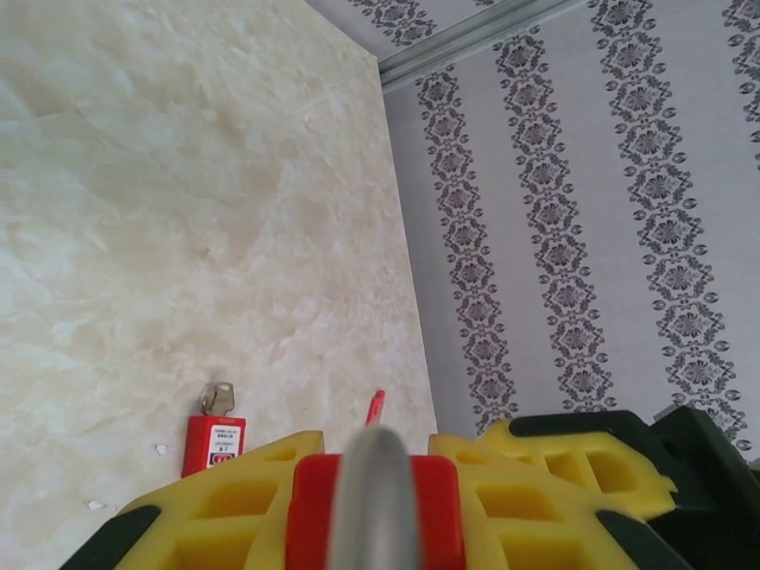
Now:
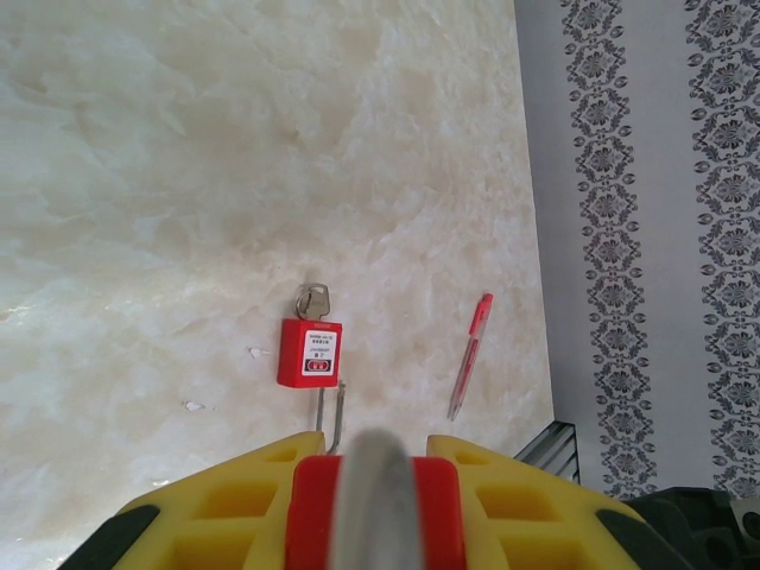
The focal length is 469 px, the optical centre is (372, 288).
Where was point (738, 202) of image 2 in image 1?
[572, 306]
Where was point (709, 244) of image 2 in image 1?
[557, 340]
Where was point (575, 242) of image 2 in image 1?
[455, 343]
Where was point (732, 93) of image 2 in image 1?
[556, 224]
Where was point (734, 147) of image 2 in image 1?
[564, 264]
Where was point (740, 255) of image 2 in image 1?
[580, 349]
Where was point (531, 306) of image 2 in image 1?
[421, 402]
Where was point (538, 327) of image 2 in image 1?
[429, 421]
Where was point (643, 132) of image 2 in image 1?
[498, 252]
